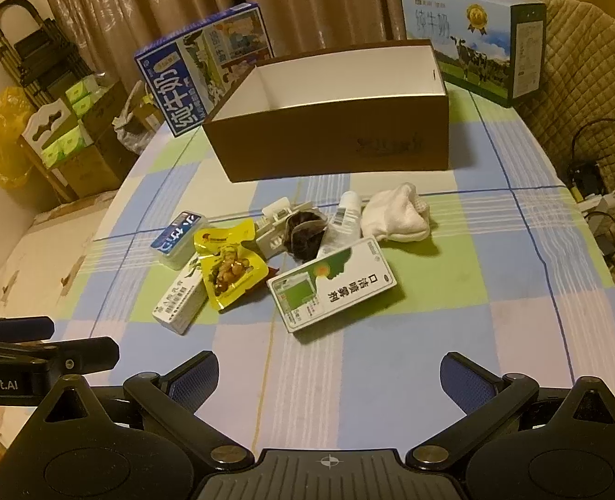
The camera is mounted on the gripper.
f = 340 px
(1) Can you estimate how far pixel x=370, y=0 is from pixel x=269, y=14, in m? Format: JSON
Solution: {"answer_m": 0.474}
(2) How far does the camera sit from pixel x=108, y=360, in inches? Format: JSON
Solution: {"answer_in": 6.5}
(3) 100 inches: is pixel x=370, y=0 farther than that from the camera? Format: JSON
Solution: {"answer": false}
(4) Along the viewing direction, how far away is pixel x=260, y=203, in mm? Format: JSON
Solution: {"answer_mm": 503}
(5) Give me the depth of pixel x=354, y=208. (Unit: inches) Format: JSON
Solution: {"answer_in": 16.4}
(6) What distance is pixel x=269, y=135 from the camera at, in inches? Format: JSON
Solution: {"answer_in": 18.3}
